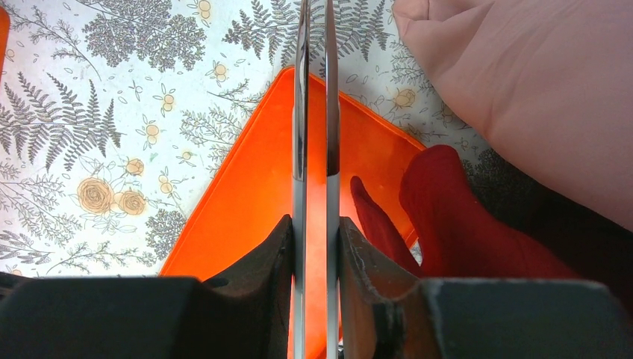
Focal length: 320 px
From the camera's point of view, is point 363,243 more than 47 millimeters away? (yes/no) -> Yes
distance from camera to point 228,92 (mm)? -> 321 millimeters
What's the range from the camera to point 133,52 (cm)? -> 31.5 centimeters
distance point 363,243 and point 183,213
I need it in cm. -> 28.9 centimeters
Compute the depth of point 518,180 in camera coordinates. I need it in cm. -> 32.8 centimeters
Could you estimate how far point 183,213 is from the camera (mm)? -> 346 millimeters
